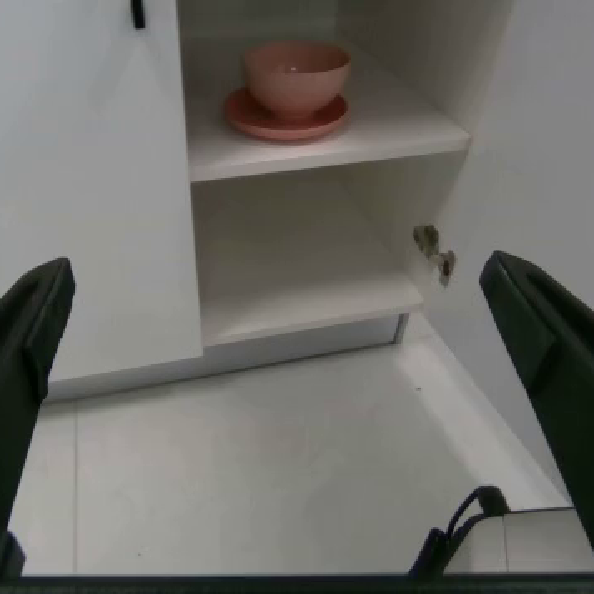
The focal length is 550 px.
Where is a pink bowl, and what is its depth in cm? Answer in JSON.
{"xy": [295, 92], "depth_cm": 66.9}
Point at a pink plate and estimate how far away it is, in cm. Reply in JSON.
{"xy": [250, 117], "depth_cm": 69.5}
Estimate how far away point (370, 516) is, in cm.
73.1
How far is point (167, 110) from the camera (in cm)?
56.3
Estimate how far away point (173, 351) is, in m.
0.780
